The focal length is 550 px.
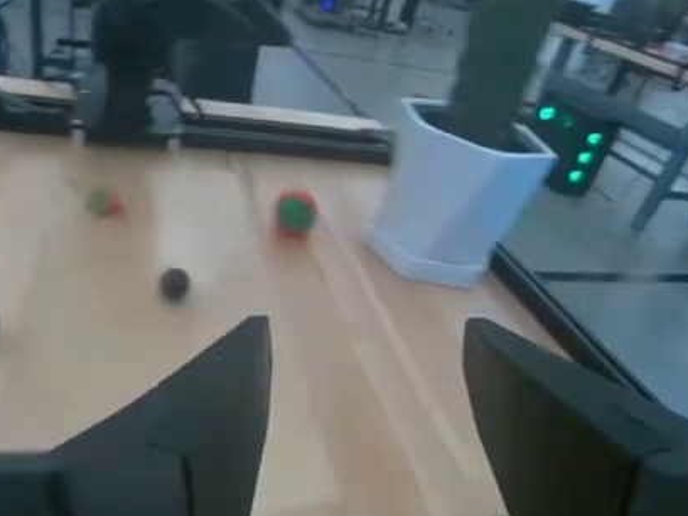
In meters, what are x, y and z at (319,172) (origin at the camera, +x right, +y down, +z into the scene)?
(-0.032, -0.108, 0.696)

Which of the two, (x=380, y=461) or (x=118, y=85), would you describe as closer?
(x=380, y=461)

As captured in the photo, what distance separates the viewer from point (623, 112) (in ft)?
10.76

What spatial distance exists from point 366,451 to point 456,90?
322mm

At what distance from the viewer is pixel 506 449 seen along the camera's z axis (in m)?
0.09

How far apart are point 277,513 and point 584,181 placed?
11.622ft

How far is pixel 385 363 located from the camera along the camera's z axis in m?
0.41

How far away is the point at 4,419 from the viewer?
11.27 inches

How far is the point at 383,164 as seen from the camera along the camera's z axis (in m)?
0.78

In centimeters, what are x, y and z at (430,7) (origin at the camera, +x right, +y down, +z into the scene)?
(67.9, -197.9, 438.7)

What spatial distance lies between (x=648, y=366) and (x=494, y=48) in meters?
1.97

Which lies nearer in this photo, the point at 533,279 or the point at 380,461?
the point at 380,461

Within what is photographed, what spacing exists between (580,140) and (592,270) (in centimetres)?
111.6

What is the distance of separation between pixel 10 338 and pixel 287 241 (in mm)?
260

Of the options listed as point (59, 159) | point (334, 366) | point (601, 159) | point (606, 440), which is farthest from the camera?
point (601, 159)

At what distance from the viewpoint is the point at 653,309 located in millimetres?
2449

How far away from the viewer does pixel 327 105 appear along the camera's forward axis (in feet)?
10.36

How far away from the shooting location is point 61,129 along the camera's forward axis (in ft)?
1.98

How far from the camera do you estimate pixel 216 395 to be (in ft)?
0.27

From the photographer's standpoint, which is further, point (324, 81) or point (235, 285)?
point (324, 81)

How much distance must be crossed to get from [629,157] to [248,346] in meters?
3.94

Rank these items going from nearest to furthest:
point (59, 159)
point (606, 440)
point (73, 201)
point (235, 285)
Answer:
point (606, 440)
point (235, 285)
point (73, 201)
point (59, 159)

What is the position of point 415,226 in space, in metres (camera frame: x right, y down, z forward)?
(0.065, -0.028, 0.509)
